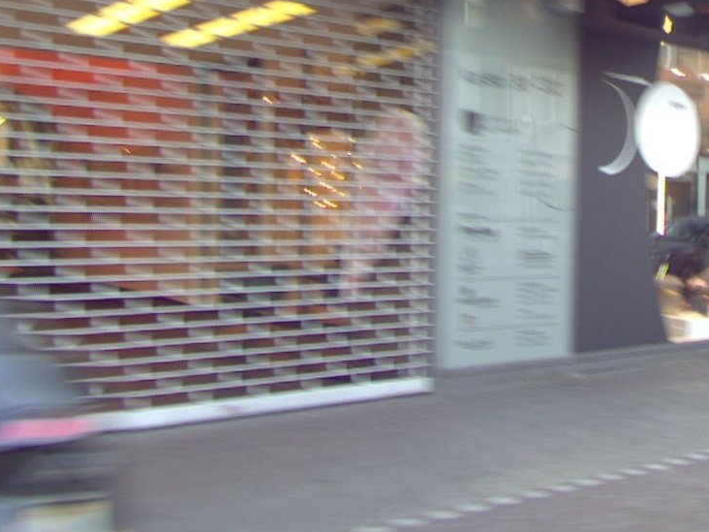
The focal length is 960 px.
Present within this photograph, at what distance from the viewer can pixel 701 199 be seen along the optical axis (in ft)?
54.6

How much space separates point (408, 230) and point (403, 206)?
0.19m

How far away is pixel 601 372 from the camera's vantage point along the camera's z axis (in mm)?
8045

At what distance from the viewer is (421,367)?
7353 mm

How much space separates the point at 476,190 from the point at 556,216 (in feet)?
2.87

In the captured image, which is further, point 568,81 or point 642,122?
point 642,122

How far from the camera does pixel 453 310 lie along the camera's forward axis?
746 cm

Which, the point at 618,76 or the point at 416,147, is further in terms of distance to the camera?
the point at 618,76

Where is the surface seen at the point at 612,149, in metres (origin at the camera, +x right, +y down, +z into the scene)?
(2.28, -0.98, 8.24)

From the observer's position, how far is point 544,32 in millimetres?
7718

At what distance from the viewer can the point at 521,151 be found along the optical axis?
25.3 feet

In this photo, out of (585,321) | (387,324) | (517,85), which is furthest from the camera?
(585,321)

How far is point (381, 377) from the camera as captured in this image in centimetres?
783

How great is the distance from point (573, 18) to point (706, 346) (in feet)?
11.2

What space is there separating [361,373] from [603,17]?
3.59 metres

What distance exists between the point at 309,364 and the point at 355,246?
1090mm

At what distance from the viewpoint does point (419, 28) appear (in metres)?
7.24

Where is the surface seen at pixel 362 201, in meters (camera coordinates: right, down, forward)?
(0.08, -0.46, 7.24)

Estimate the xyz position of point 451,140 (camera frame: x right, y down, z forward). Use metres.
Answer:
(0.76, -0.93, 7.33)

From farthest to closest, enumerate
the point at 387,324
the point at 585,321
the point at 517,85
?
the point at 585,321 > the point at 517,85 > the point at 387,324

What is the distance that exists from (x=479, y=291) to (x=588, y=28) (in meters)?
2.42

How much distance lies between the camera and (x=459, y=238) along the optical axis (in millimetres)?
7436

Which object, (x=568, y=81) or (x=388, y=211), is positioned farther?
(x=568, y=81)
